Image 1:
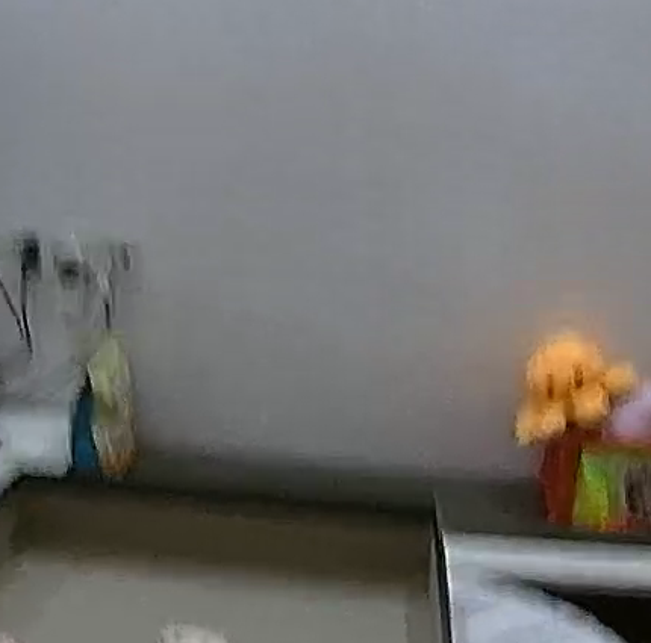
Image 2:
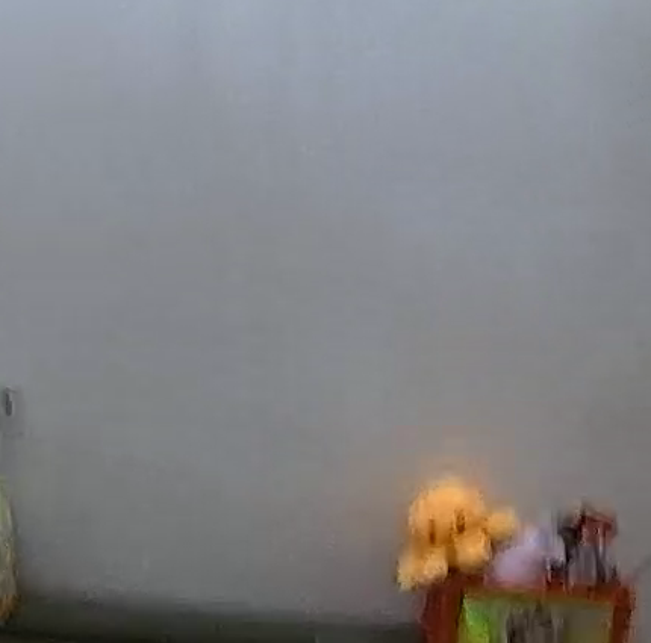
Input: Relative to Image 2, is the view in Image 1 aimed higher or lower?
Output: lower
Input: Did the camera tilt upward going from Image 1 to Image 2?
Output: yes
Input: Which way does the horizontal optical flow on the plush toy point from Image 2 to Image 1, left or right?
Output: right
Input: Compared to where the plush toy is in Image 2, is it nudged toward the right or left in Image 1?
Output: right
